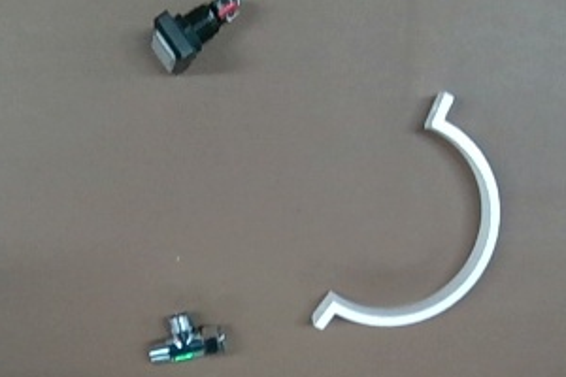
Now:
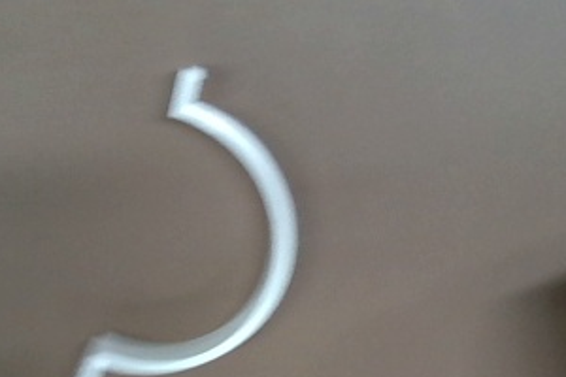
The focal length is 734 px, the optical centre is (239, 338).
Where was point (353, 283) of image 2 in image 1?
[533, 276]
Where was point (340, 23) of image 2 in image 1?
[556, 77]
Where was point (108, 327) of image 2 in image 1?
[334, 286]
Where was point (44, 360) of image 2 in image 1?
[282, 307]
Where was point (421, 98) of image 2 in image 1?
out of view
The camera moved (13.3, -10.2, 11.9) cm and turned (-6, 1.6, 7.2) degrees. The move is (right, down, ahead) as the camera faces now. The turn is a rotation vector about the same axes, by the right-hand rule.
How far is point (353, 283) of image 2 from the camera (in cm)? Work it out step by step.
Same point in image 1: (533, 276)
Lens distortion: small
With the camera's turn undone = (533, 276) rotated by (6, -1.6, -7.2) degrees = (499, 163)
Shift in x = 499 - 353 = 146 px
Pixels from centre = 499 - 239 = 260 px
Depth = (focal length · move right - pixels from centre · move ahead) / shift = (734 · 13.3 - 260 · 11.9) / 146 = (9762.2 - 3094) / 146 = 6668.2 / 146 = 45.7 cm
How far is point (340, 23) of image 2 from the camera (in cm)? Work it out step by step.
Same point in image 1: (556, 77)
Lens distortion: small
With the camera's turn undone = (556, 77) rotated by (6, -1.6, -7.2) degrees = (505, -48)
Shift in x = 505 - 340 = 165 px
Pixels from centre = 505 - 239 = 266 px
Depth = (focal length · move right - pixels from centre · move ahead) / shift = (734 · 13.3 - 266 · 11.9) / 165 = (9762.2 - 3165.4) / 165 = 6596.8 / 165 = 40.0 cm
